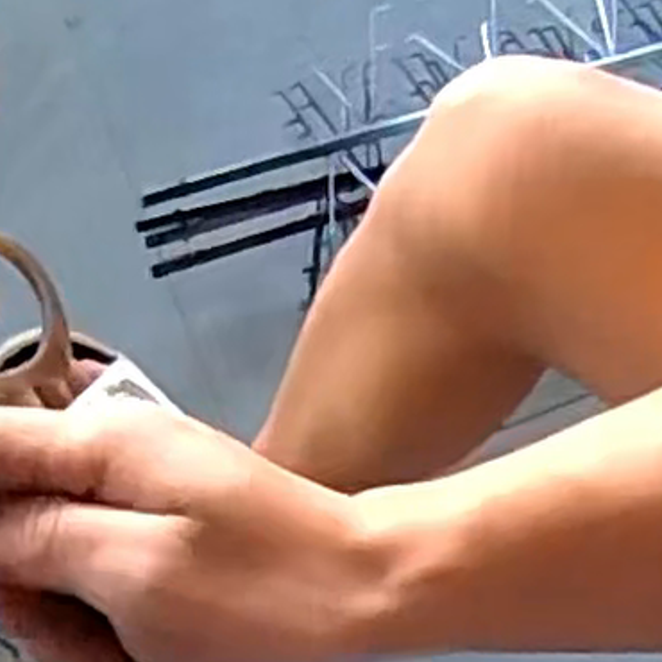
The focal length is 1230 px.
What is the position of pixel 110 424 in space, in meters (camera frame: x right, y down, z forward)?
(-0.053, 0.022, 0.294)

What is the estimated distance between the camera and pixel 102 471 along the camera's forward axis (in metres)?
0.29

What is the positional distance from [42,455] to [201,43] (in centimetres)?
75.4

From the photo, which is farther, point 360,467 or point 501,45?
point 501,45

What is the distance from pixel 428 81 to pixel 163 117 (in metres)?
0.23

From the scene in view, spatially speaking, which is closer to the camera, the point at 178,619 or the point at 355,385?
the point at 178,619

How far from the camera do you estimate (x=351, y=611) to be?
30.1cm

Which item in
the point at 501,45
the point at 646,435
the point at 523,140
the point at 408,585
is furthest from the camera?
the point at 501,45

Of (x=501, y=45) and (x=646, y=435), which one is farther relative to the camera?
(x=501, y=45)

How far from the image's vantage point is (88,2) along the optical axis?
0.99 meters

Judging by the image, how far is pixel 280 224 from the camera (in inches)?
33.20

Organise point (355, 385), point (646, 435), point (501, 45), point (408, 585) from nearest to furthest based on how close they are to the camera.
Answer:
point (408, 585), point (646, 435), point (355, 385), point (501, 45)

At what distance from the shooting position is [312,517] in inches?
12.06

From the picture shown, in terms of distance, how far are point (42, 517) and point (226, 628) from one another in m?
0.05

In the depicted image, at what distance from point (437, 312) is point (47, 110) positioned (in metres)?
0.57

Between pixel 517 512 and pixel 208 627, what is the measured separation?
0.287 ft

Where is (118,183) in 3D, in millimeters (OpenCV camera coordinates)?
(-167, -115, 952)

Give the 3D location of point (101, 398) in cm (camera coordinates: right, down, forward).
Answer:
(-13.6, 3.9, 73.0)

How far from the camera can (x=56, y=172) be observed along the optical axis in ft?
3.10

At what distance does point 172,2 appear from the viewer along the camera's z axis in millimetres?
1002

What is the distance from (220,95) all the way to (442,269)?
0.56m

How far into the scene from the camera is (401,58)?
882 millimetres

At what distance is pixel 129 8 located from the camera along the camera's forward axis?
99.2 cm
